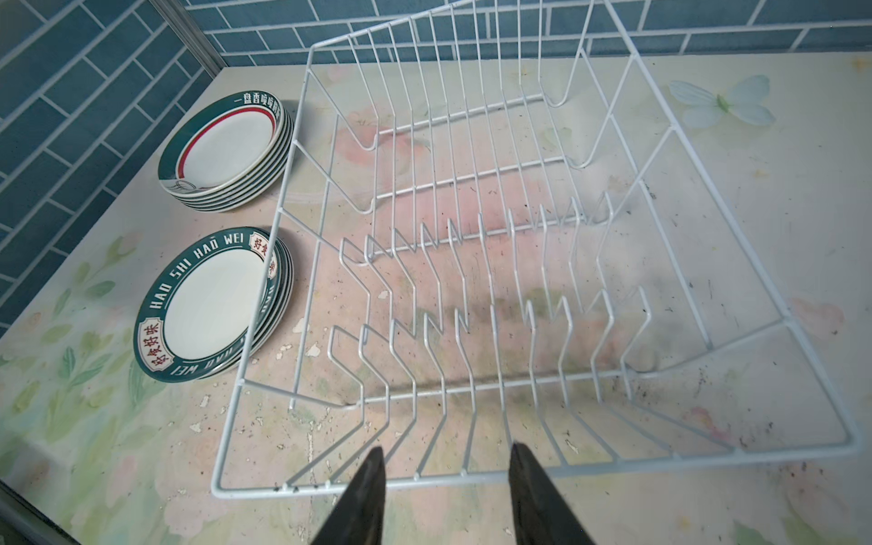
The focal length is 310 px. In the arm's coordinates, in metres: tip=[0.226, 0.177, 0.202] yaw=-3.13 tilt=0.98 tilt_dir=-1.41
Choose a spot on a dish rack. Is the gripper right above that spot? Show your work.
Dish rack: at (555, 305)
Where the gripper would land: (490, 462)
Offset right in the image ≈ 0.075 m
Offset up in the image ≈ 0.128 m
Image right, in the arm's axes = (cos(yaw), sin(yaw)) = (cos(-3.13), sin(-3.13)) = (-1.000, -0.012)
Image up, in the arm's axes = (-sin(yaw), cos(yaw)) = (0.012, -1.000)
Move = offset right × image right + offset up × image up = 0.075 × (-1.000, -0.012) + 0.128 × (0.012, -1.000) = (-0.073, -0.129) m
Target = tip + move = (0.226, 0.177) + (-0.073, -0.129) = (0.153, 0.048) m
Distance to move = √((-0.073)² + (-0.129)²) = 0.148 m
Lined up (within 0.02 m)? 0.148 ≥ 0.02, so no
